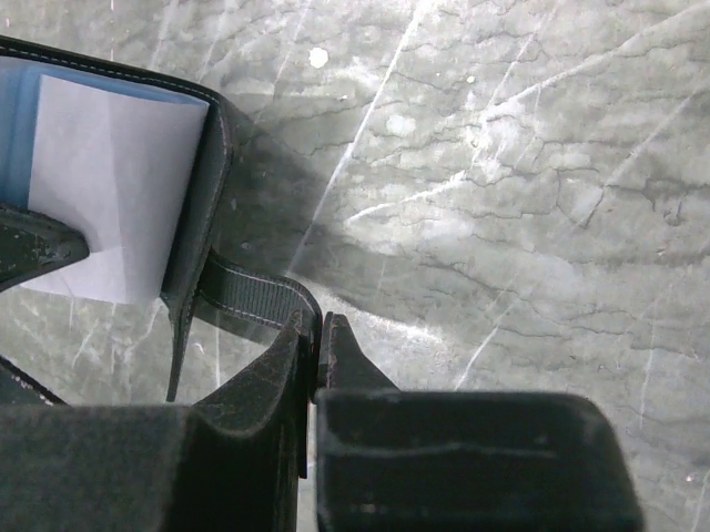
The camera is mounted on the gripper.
Is pixel (405, 316) less than 27 cm from the camera?

Yes.

From the camera, how far is pixel (125, 353)? Answer in a sentence.

It's 26.1 cm away.

how far away is pixel (144, 59) from the camera in this shot
Tell me briefly.

20.9 cm from the camera.

Estimate depth: pixel (551, 253). Answer in a sentence.

That's 14.2 cm.

In this picture, how far from the camera is pixel (638, 202)? Tell me briefly.

Around 12.9 cm.

Checking: how far is pixel (10, 174) from my camera right now? Tell me briefly.

Roughly 16.8 cm from the viewpoint.

